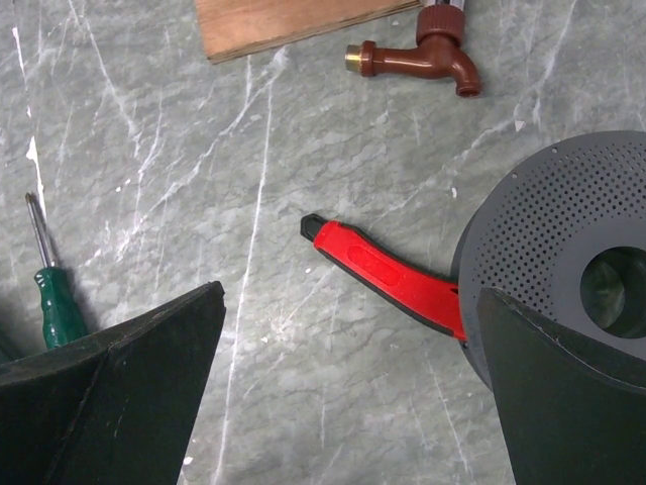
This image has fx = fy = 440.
[request] Point (139,324): how much farther than point (59,397)?
[reply] 3.5 cm
[request] Point (636,245): how much farther than point (177,370)?
[reply] 12.7 cm
[request] From where this photo was taken, how far away is point (17,70)?
[reply] 42.4 cm
[request] Tell me if point (244,98) is nearer to the camera than 50 cm. Reply YES or NO.
[reply] YES
[request] If you stretched a string from point (59,397) straight to point (244,98), how long would it be?
[reply] 33.8 cm
[request] Work out how far point (172,223) is from the camera's viewpoint.
[reply] 37.5 cm
[request] What's the straight distance from point (17,70) over to point (177,370)?
[reply] 43.3 cm
[request] Point (172,223) to point (636,245), how far?
[reply] 33.9 cm
